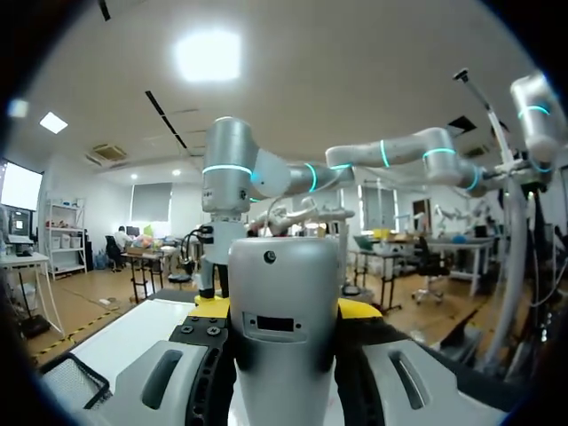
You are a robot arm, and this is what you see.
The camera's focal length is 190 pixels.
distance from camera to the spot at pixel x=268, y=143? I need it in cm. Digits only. 330.6
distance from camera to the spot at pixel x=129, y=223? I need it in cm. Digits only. 368.6
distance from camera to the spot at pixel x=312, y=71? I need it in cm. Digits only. 155.9
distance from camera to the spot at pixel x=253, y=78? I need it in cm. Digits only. 164.5
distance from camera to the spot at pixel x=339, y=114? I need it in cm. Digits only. 238.4
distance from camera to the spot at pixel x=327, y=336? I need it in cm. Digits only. 7.0
